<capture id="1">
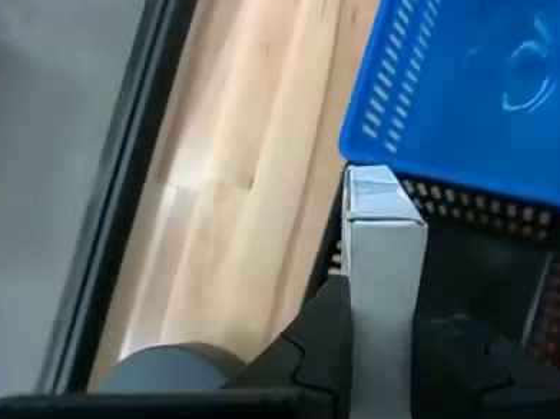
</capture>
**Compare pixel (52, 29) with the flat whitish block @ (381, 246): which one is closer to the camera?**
The flat whitish block @ (381, 246)

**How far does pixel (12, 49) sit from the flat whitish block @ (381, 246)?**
Approximately 2437 mm

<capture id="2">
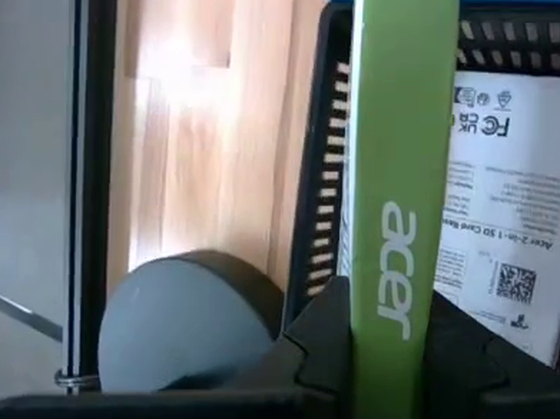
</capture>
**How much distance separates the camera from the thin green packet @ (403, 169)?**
Approximately 66 mm

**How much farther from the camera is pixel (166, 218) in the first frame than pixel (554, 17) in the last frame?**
216 mm

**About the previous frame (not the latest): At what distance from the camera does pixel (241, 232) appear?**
Approximately 303 mm

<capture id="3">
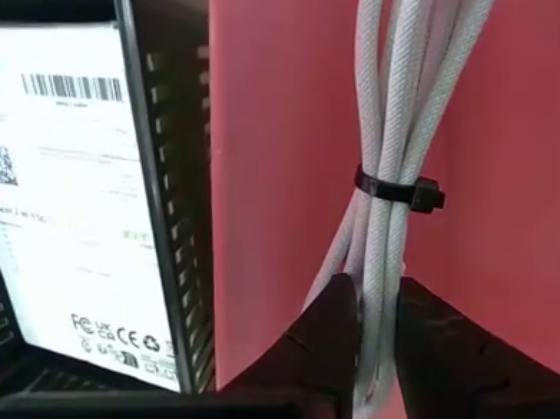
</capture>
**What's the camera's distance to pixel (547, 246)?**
Approximately 117 mm

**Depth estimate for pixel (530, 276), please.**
Approximately 123 mm

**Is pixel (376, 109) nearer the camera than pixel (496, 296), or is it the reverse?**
Pixel (376, 109)

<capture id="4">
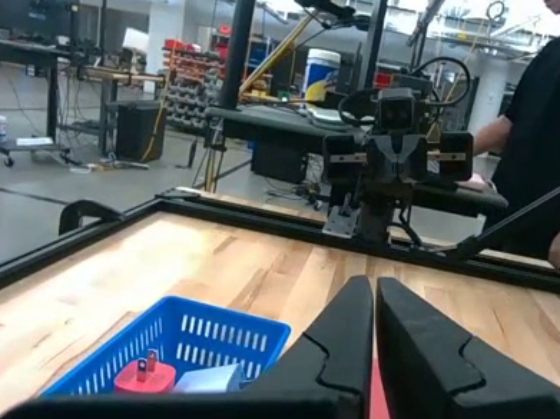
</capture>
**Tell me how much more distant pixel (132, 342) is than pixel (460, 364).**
Approximately 295 mm

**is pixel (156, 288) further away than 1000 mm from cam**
No

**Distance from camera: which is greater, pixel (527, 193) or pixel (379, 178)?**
Pixel (527, 193)

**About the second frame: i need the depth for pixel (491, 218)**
Approximately 143 mm

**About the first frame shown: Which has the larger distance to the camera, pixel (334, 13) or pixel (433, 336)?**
Pixel (334, 13)

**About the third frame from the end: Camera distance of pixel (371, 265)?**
Approximately 69 mm

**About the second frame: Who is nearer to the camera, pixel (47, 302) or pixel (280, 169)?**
Pixel (280, 169)

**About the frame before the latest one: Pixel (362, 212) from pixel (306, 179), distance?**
Approximately 33 mm

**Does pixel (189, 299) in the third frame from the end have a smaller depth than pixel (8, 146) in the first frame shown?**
Yes

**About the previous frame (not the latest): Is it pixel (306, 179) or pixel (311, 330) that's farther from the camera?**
Pixel (306, 179)

